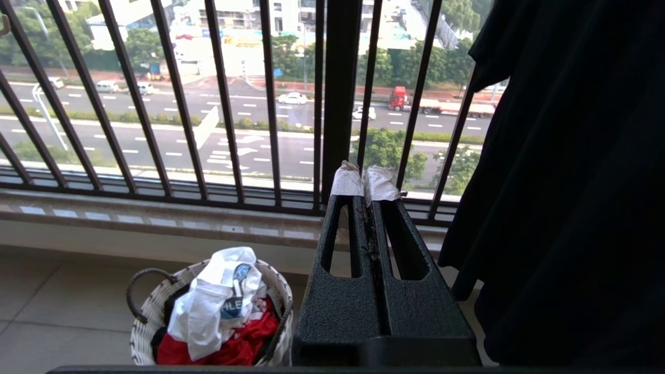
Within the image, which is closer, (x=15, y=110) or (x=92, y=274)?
(x=15, y=110)

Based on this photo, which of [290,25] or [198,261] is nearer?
[290,25]

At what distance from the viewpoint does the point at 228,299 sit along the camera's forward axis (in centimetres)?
74.0

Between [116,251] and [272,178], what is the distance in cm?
67.9

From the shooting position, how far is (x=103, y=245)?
123.8cm

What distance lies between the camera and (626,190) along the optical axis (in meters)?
0.328

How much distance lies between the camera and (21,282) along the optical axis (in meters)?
1.245

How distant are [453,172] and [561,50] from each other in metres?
0.667

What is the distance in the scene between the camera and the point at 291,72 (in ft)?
2.907

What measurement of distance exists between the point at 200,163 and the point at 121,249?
506mm

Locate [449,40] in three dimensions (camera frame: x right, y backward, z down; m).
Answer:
(0.266, -0.779, -0.344)

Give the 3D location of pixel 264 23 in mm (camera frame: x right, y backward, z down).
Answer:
(-166, -788, -389)

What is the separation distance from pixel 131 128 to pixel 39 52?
280 millimetres

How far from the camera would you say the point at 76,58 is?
0.885 meters

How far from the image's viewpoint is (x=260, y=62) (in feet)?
2.835

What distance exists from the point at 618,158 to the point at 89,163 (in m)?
1.354

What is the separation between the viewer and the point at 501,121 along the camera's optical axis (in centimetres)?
47.9

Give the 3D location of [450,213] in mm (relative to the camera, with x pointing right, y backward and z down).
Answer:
(378, -1109, 78)

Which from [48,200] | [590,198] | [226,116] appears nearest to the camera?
[590,198]

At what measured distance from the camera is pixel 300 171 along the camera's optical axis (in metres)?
1.123

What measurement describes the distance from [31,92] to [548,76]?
50.78 inches

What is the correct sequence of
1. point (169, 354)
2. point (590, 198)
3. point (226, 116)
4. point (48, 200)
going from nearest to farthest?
point (590, 198), point (169, 354), point (226, 116), point (48, 200)
